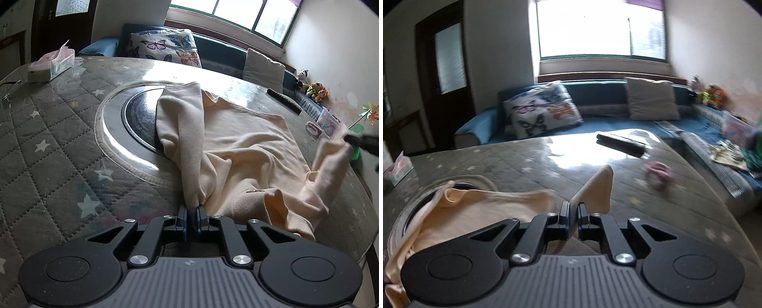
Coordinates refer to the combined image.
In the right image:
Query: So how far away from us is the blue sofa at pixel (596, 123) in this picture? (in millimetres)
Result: 1600 mm
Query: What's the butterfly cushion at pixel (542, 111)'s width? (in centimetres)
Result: 62.2 cm
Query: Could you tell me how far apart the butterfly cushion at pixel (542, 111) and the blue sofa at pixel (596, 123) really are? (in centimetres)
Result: 50.9 cm
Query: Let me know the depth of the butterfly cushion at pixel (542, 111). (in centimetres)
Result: 147.1 cm
